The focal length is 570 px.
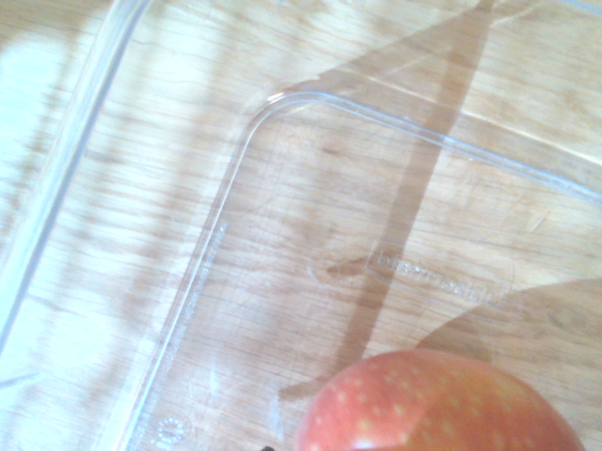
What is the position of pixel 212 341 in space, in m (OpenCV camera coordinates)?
(-0.028, 0.038, 0.179)

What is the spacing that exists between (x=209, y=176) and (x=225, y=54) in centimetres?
3.9

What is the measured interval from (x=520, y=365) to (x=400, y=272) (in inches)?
1.81

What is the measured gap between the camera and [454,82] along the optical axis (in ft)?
0.59

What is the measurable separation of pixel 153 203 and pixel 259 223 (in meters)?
0.03

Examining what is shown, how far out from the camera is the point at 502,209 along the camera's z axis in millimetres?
178

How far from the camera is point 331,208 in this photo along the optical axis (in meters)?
0.18

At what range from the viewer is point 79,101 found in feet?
0.60

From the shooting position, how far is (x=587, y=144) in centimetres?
17.9

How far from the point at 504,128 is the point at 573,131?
0.069ft

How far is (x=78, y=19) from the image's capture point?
0.18 meters

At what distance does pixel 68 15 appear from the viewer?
18.4cm

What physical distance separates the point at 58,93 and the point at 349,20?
9.5 cm

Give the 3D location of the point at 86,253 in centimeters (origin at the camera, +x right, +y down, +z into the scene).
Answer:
(-6.8, 1.0, 18.1)

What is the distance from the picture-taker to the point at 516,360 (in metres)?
0.18

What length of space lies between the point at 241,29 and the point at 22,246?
0.321 feet

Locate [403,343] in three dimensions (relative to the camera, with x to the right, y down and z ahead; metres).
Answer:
(0.031, 0.038, 0.178)

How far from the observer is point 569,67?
7.07 inches
